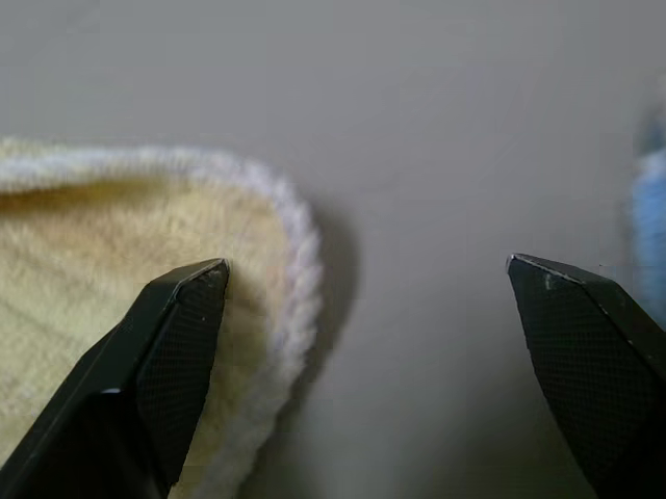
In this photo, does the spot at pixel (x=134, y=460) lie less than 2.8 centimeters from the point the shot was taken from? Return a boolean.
false
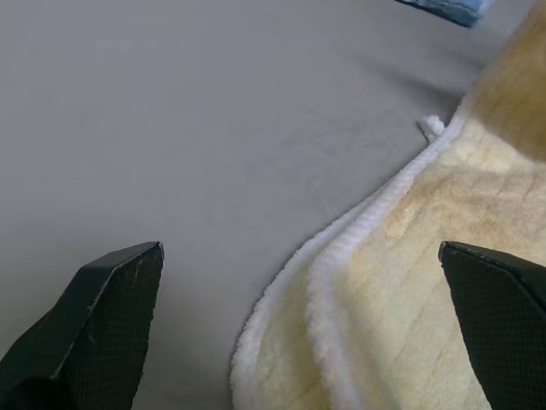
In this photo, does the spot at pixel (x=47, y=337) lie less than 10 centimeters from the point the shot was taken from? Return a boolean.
true
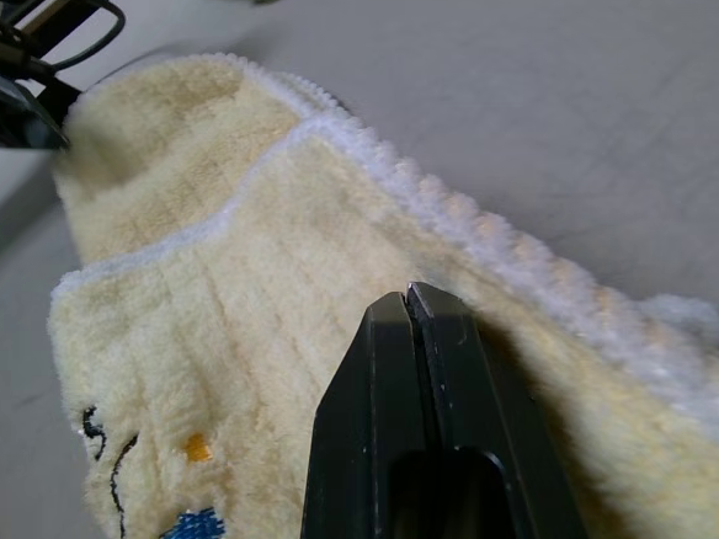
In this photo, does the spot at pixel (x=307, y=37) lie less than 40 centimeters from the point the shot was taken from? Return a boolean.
true
